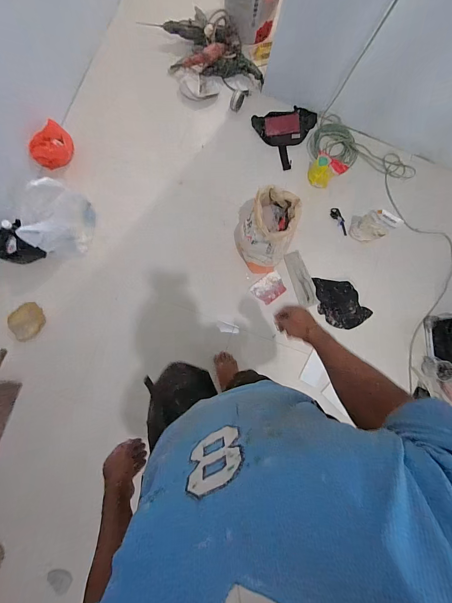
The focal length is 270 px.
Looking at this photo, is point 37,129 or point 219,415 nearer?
point 219,415

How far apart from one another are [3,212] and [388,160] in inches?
75.79

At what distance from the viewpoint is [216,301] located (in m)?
1.469

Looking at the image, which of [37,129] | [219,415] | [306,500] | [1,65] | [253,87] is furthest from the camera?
[253,87]

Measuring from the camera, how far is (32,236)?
3.803ft

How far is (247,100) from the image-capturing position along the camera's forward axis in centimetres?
147.5

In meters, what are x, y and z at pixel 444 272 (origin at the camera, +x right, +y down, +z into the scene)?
(1.109, -0.149, 1.392)

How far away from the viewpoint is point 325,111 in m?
1.400

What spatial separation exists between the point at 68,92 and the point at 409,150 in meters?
1.829

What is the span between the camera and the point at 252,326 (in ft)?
4.710

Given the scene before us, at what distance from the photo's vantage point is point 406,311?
1.468 meters

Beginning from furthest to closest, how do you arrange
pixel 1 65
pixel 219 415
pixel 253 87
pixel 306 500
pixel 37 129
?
pixel 253 87
pixel 37 129
pixel 1 65
pixel 219 415
pixel 306 500

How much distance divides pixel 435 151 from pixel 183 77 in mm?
1357

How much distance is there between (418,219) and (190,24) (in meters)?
1.527

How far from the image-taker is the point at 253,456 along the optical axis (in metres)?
0.247

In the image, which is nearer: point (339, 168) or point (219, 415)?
point (219, 415)

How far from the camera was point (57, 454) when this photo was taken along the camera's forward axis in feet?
4.449

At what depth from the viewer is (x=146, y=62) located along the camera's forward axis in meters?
1.483

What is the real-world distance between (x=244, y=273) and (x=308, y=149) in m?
0.747

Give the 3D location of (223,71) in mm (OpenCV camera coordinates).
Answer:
(-11, -1202, 1436)

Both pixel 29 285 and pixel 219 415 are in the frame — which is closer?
pixel 219 415

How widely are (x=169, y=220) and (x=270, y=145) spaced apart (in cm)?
67.1

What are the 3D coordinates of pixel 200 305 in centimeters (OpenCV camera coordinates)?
(-13.7, 2.0, 148.3)
